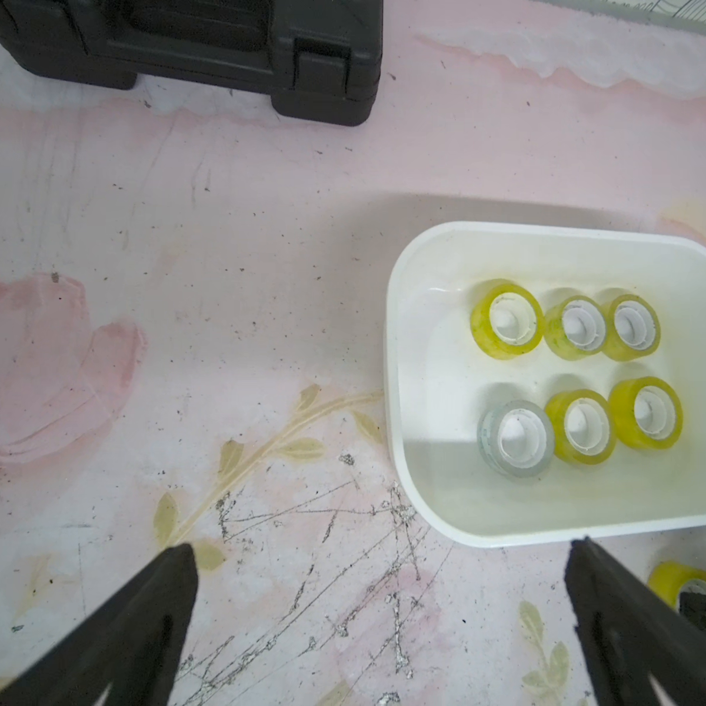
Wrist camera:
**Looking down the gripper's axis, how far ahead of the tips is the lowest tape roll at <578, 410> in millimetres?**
about 175 millimetres

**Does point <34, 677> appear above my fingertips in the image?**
no

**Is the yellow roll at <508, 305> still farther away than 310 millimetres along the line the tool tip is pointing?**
no

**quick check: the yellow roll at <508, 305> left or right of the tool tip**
right

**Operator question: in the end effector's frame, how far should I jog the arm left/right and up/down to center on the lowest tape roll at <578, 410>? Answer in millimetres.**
right by 144 millimetres, down by 83 millimetres

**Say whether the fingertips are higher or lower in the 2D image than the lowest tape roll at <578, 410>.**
lower

